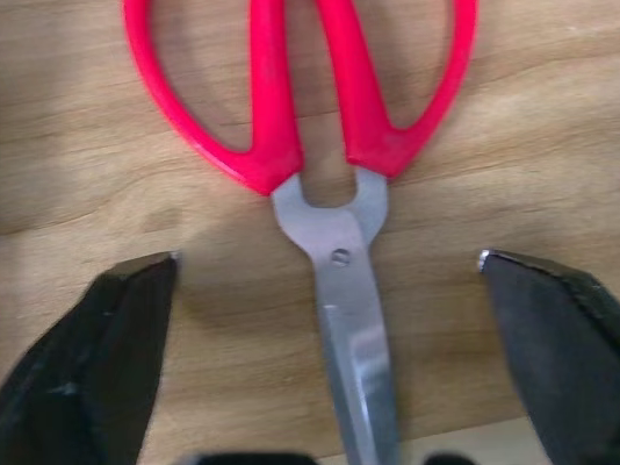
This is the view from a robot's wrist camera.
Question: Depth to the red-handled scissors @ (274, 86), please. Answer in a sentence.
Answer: The depth of the red-handled scissors @ (274, 86) is 10.6 centimetres.

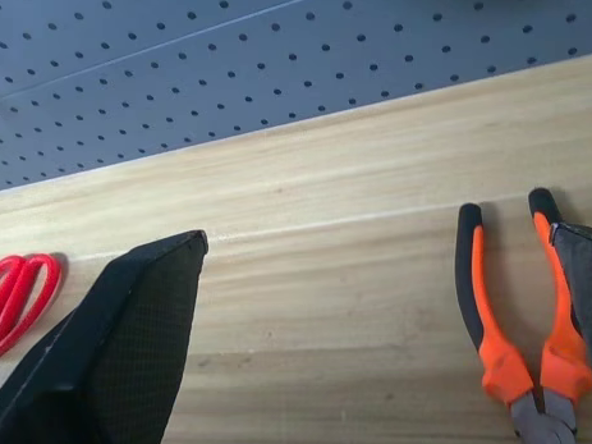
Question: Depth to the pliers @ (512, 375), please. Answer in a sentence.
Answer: The depth of the pliers @ (512, 375) is 20.2 centimetres.

